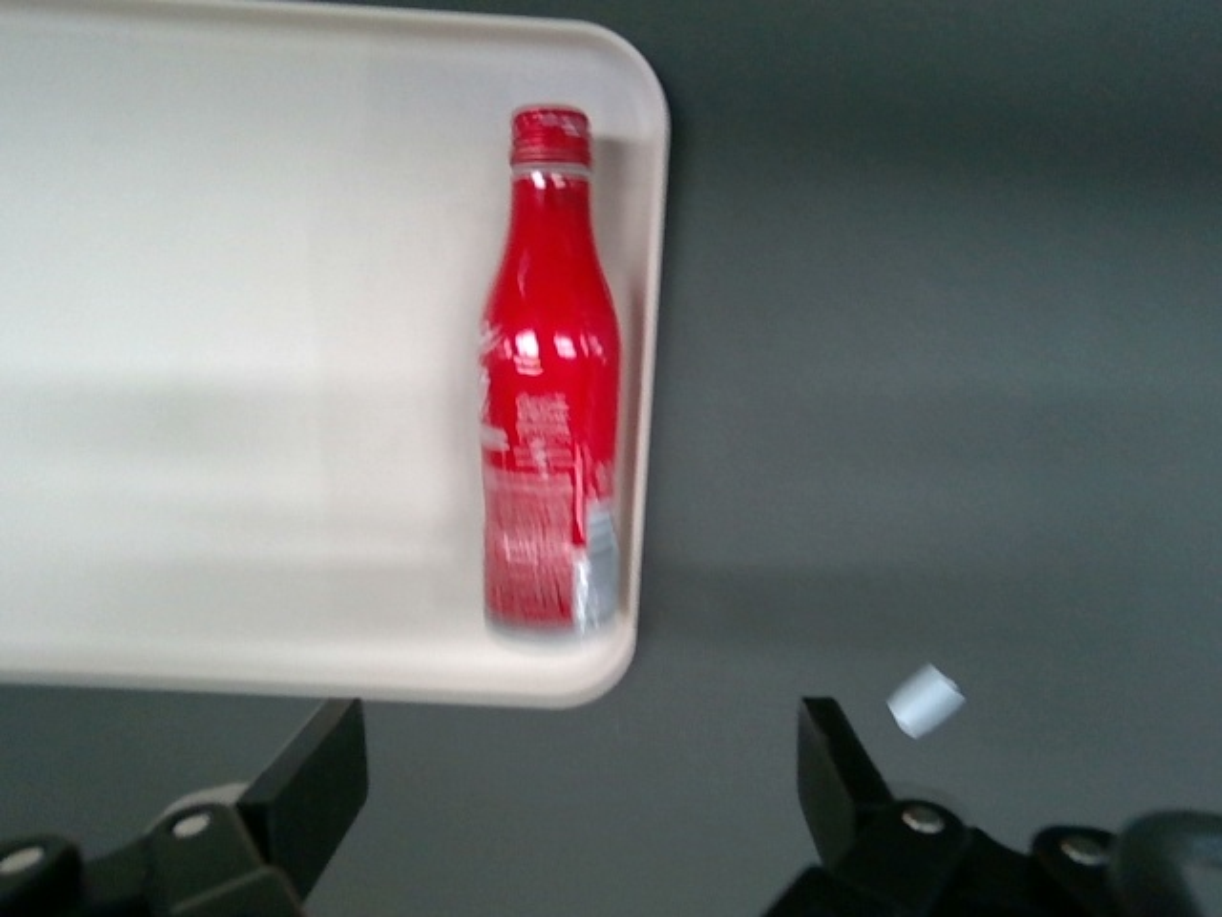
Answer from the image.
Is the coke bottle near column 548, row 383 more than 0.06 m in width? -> nope
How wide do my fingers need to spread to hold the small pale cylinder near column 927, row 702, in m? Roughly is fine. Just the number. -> 0.03
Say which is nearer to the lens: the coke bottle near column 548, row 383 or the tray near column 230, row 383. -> coke bottle
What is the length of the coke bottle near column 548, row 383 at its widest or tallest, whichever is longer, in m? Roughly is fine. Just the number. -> 0.19
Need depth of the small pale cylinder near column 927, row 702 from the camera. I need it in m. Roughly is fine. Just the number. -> 0.34
